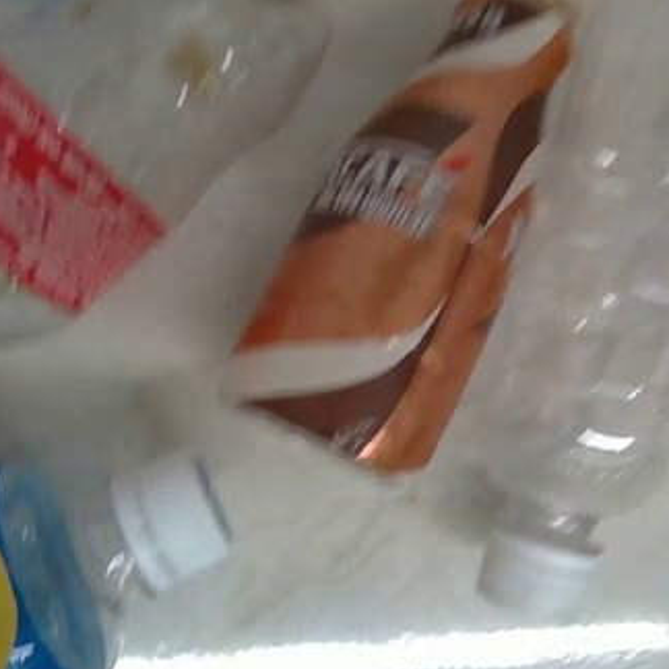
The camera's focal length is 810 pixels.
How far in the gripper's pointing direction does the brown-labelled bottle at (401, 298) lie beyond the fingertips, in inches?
4.0 inches
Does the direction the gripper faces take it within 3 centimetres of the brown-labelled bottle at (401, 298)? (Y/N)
Y
